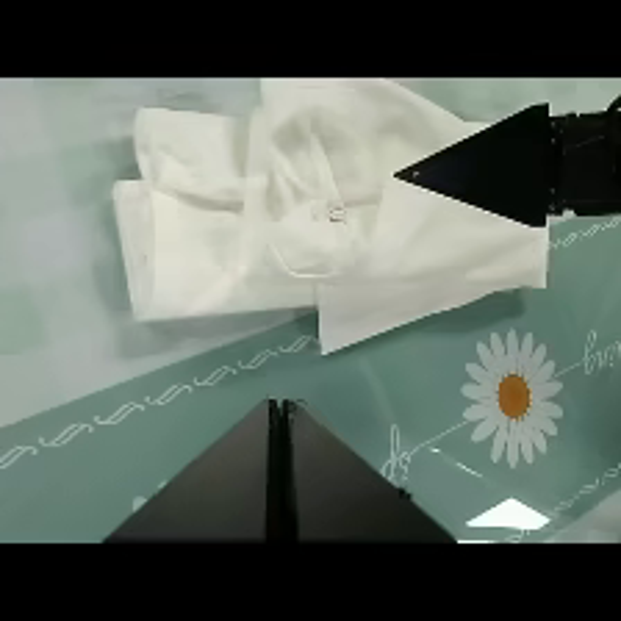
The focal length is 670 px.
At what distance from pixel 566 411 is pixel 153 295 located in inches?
15.59

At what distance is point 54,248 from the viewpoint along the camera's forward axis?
1.379 feet

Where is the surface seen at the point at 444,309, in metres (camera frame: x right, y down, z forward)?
(0.128, -0.010, 0.551)

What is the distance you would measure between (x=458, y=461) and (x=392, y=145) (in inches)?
10.52

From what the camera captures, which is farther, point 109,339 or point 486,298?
point 486,298

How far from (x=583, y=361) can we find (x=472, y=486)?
0.18 meters

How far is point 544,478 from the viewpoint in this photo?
589 mm

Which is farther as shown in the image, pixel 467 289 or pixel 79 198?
pixel 467 289

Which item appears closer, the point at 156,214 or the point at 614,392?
the point at 156,214

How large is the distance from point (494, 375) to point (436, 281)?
107 millimetres

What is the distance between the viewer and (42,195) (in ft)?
1.38

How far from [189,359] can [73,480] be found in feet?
0.35

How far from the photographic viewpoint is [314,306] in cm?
50.2

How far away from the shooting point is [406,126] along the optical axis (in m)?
0.56

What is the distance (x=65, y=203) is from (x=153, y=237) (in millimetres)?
60

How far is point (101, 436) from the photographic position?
1.375 ft

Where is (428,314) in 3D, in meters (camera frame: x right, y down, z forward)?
(0.113, -0.005, 0.542)

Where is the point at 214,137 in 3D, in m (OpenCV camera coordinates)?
(-0.054, -0.133, 0.480)

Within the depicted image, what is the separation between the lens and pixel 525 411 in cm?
58.8

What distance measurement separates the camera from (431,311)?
542mm

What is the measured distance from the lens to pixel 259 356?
0.48m
